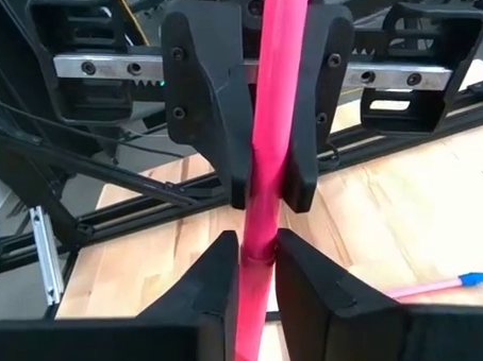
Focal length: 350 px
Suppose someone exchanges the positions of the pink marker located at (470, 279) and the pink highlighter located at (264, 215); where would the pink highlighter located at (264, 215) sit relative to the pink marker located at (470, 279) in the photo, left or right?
right
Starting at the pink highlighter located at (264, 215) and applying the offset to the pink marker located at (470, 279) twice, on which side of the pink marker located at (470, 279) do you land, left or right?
right
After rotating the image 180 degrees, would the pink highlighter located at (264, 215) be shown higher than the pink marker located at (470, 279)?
no
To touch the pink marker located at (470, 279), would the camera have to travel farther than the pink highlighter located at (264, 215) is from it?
yes
